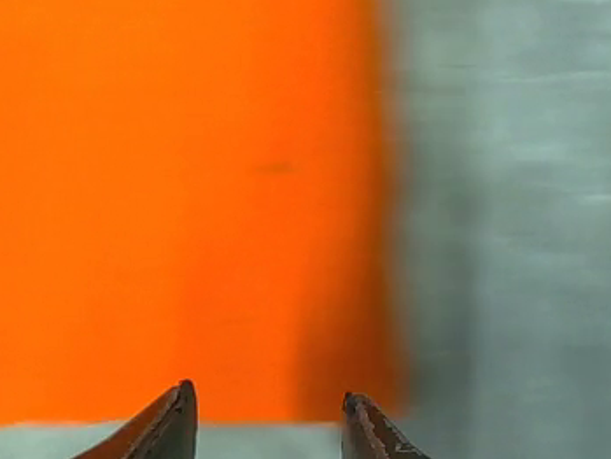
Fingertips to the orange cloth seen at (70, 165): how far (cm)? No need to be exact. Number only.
14
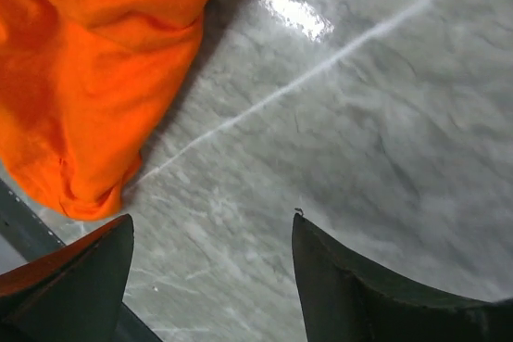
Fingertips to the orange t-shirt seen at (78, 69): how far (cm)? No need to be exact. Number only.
12
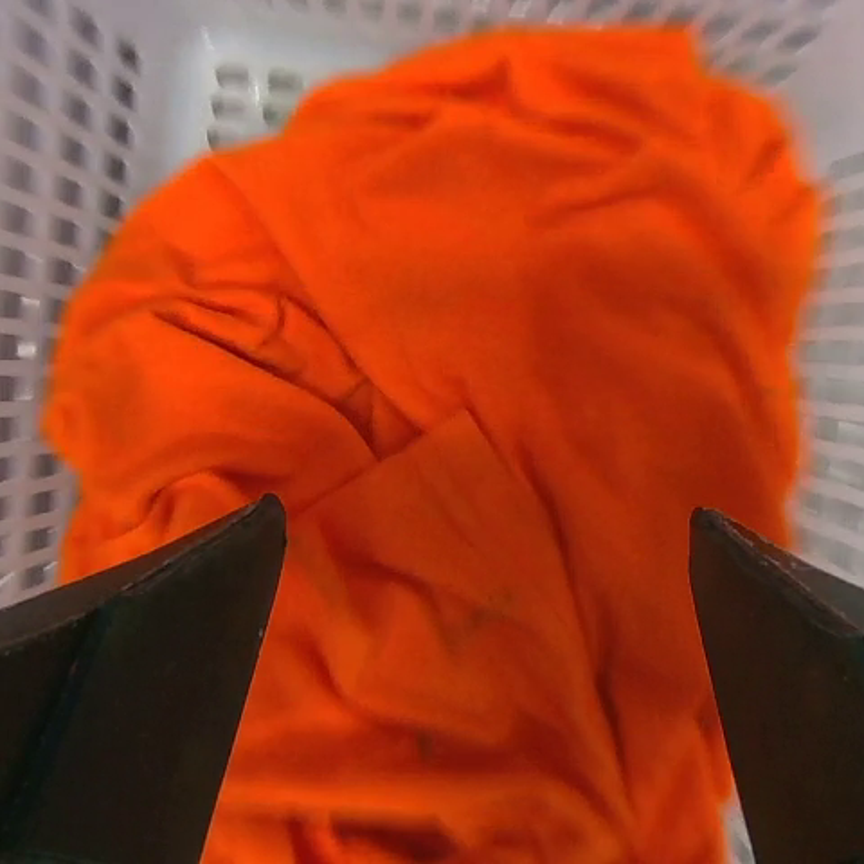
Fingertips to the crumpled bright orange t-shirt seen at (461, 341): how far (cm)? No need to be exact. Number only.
7
